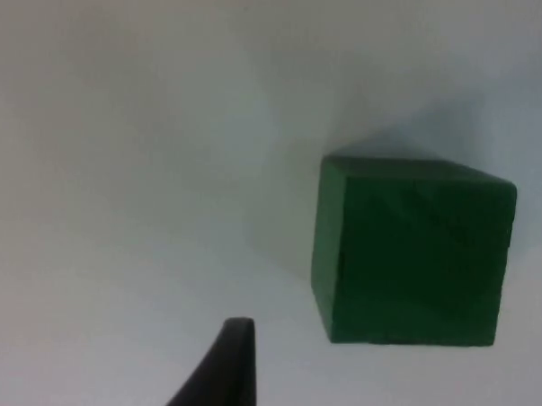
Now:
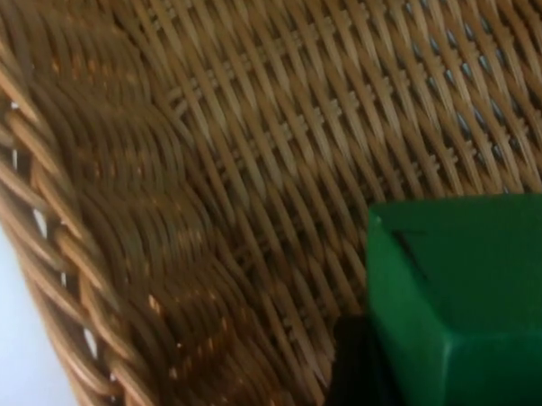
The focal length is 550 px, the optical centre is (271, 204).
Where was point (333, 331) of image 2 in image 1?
on the gripper
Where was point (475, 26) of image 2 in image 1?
out of view
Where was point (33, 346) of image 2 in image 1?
out of view
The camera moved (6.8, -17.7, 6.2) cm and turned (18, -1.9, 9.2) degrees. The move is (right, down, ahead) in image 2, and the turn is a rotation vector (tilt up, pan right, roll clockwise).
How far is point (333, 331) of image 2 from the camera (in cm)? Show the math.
Same point in image 1: it moves with the camera, so can't triangulate
Depth ≈ 10.6 cm
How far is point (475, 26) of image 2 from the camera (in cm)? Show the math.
Same point in image 1: out of view, so can't triangulate
Depth ≈ 16.0 cm
